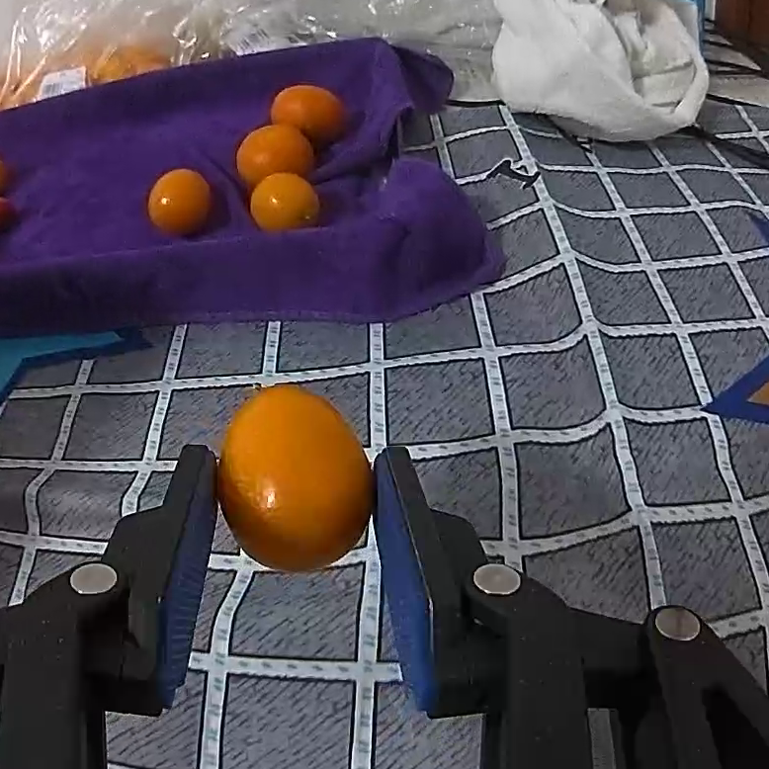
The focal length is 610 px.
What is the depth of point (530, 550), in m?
0.161
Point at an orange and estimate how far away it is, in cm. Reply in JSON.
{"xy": [296, 477], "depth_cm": 10.5}
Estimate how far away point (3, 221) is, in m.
0.348
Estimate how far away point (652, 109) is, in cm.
26.9
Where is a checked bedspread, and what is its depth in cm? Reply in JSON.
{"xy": [579, 386], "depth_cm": 19.5}
